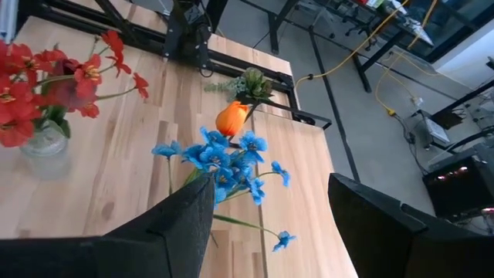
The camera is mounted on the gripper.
What lateral offset separates the blue flowers located at (225,157) from the gripper's fingertips?
=> left: 3.9 centimeters
How far back from the lens is the blue flowers located at (225,157)?
=> 25.4 centimeters
